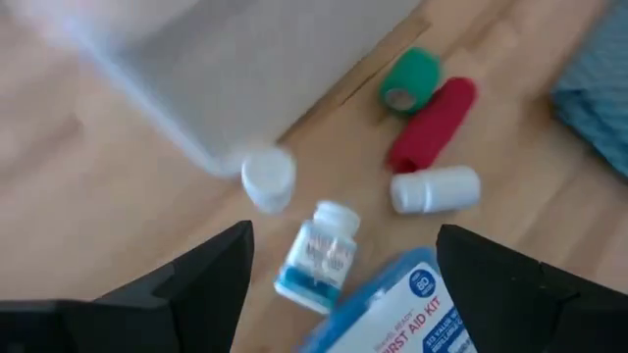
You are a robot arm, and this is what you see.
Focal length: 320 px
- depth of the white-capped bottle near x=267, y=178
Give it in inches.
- I'd estimate 9 in.
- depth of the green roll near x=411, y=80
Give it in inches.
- I'd estimate 12 in.
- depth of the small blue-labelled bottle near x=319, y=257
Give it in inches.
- I'd estimate 10 in.
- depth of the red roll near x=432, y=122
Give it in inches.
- I'd estimate 12 in.
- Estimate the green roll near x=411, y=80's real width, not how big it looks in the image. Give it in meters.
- 0.05 m wide.
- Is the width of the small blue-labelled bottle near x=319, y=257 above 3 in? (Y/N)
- N.
